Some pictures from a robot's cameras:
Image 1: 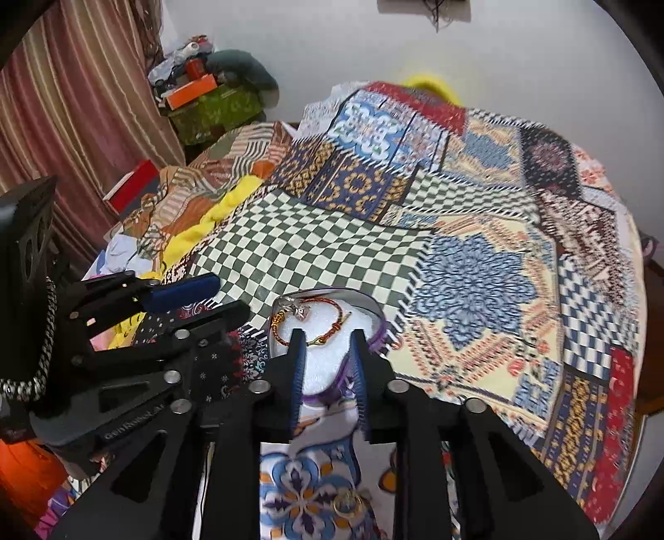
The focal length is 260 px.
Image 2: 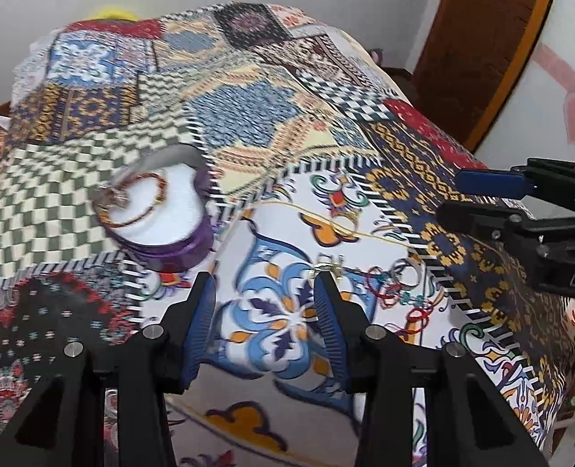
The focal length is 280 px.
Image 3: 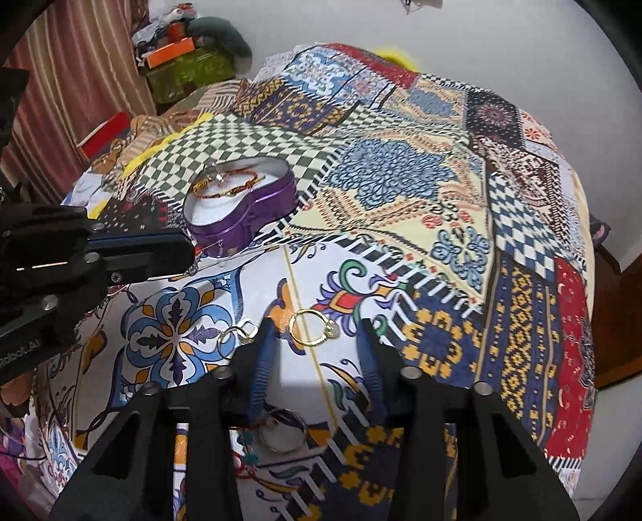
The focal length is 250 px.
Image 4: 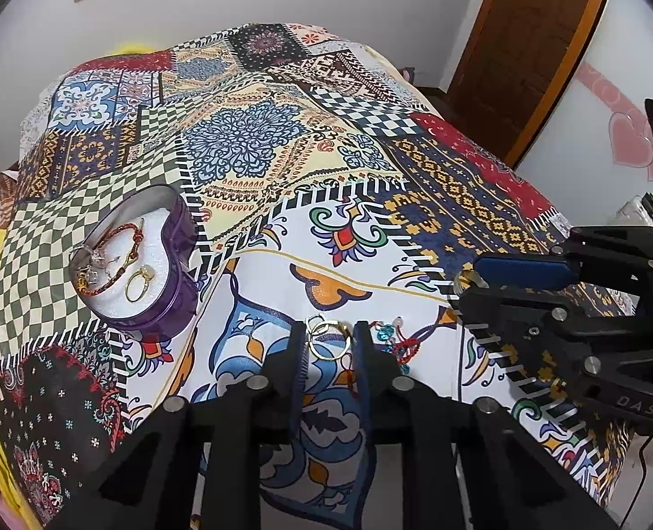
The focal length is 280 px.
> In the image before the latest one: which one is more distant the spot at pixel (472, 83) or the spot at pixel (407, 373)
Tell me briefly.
The spot at pixel (472, 83) is farther.
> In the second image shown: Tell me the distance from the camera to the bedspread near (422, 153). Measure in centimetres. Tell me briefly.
That's 28.6 centimetres.
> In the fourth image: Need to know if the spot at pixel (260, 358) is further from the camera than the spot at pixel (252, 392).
yes
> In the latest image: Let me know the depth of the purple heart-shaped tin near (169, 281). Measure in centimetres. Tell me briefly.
It's roughly 12.7 centimetres from the lens.
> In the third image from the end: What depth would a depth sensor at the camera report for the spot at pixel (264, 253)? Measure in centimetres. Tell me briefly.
That's 16.9 centimetres.
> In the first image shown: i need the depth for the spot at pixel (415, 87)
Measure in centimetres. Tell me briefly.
Its depth is about 90.8 centimetres.
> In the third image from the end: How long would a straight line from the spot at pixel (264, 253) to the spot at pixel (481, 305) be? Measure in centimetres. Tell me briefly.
It comes to 15.0 centimetres.
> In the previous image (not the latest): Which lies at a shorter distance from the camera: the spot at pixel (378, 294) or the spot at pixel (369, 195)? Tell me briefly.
The spot at pixel (378, 294) is in front.
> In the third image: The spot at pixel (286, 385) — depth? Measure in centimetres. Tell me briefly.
I'd say 10.6 centimetres.
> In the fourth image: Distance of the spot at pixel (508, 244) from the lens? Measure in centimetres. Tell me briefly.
Close to 17.9 centimetres.
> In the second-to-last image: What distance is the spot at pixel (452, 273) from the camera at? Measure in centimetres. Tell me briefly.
14.6 centimetres, roughly.
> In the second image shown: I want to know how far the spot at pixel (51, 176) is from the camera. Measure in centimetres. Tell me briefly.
Estimated at 19.5 centimetres.
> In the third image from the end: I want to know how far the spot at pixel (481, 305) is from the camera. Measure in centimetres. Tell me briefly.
Close to 14.7 centimetres.
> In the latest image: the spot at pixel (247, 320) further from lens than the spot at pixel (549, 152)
no
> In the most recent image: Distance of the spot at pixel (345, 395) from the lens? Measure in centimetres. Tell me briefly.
That's 10.7 centimetres.
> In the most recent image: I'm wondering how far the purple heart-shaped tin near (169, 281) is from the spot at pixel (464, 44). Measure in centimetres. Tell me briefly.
That's roughly 220.8 centimetres.
